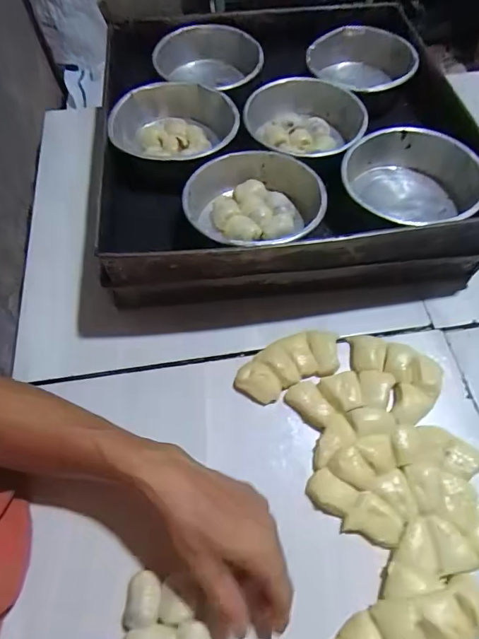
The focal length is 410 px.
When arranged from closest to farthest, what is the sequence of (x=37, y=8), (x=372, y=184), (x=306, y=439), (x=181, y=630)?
1. (x=181, y=630)
2. (x=306, y=439)
3. (x=372, y=184)
4. (x=37, y=8)

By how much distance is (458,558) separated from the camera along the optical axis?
1.185ft

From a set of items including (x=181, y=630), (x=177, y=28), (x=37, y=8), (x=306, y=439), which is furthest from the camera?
(x=37, y=8)

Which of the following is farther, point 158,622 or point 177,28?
point 177,28

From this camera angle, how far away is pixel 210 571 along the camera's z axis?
1.000ft

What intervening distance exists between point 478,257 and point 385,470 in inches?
10.81

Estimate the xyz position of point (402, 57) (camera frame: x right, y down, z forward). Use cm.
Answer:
(25.5, -41.0, 64.4)

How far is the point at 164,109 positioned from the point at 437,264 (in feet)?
1.446

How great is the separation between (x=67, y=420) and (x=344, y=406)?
0.887 feet

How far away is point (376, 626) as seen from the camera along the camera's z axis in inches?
13.32

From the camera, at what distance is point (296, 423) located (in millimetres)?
444

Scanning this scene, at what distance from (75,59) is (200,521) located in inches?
76.21

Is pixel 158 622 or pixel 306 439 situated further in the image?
pixel 306 439

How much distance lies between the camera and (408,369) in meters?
0.451

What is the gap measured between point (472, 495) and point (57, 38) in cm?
203.9

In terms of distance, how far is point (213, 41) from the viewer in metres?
0.652

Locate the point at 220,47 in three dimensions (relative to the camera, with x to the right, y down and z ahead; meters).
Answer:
(-0.030, -0.437, 0.659)

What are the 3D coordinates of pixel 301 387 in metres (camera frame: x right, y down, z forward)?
(0.068, 0.075, 0.452)

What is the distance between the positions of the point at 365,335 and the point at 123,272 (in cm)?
28.7

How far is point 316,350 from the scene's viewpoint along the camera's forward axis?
46.4 cm

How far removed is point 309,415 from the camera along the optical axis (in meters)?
0.440

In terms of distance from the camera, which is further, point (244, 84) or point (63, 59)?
point (63, 59)

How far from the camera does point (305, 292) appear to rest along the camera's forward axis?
51.4 cm
